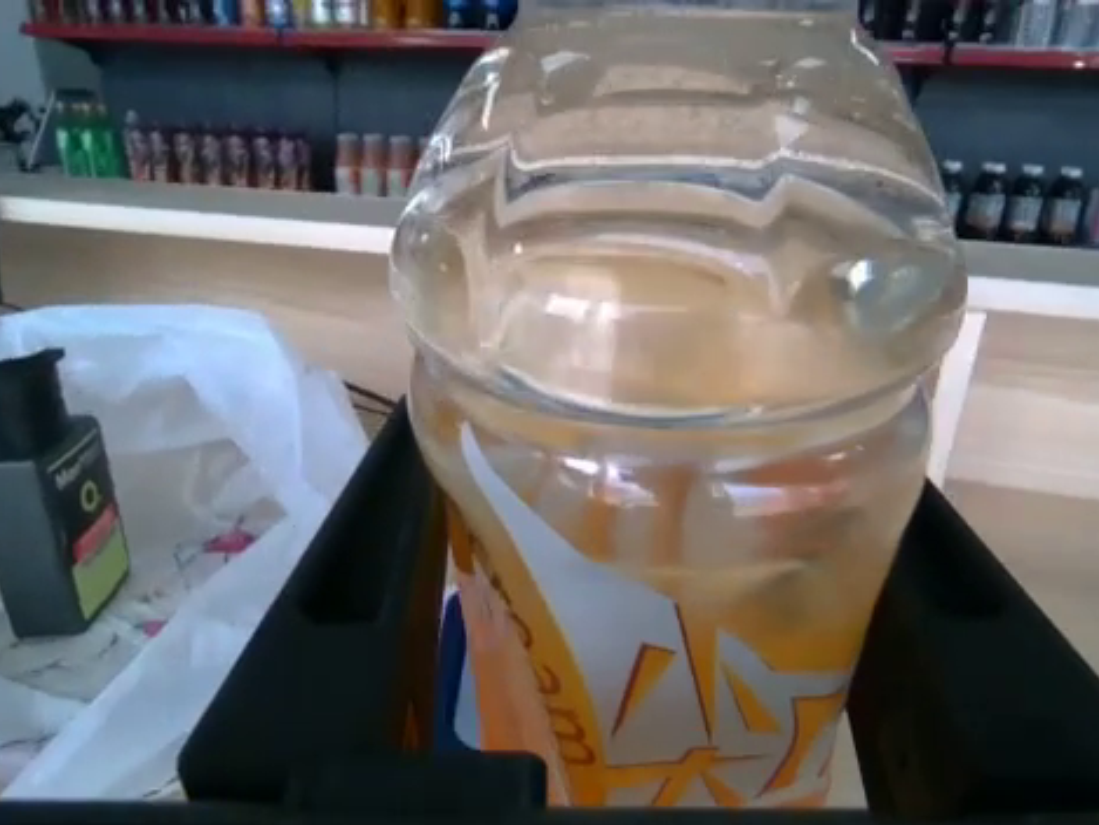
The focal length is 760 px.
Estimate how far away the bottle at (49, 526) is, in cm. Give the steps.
True span ≈ 13.7 cm
Edge pixels: (8, 359), (76, 631)
Apparent span = √((76 − 8)² + (631 − 359)²) = 280 px
Distance = focal length × true span ÷ apparent span = 760 × 13.7 ÷ 280 = 37.2 cm
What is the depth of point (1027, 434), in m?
0.522
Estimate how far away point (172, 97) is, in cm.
193.7
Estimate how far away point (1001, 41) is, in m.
1.559
